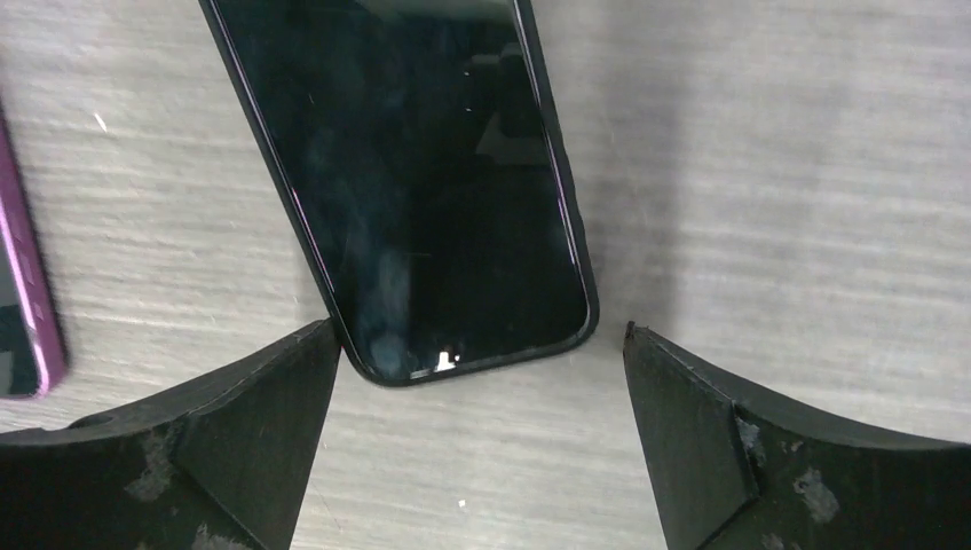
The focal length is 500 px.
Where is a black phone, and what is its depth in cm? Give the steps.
Pixel: (393, 88)
Edge pixels: (282, 200), (560, 134)
Size in pixels = √((560 - 282)² + (200 - 134)²) = 286 px
Actual size ≈ 7.6 cm
Depth = focal length × actual size / size in pixels = 500 × 7.6 / 286 = 13.3 cm
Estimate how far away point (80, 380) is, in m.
0.176
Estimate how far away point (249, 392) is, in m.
0.095
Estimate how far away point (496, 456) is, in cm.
17.3
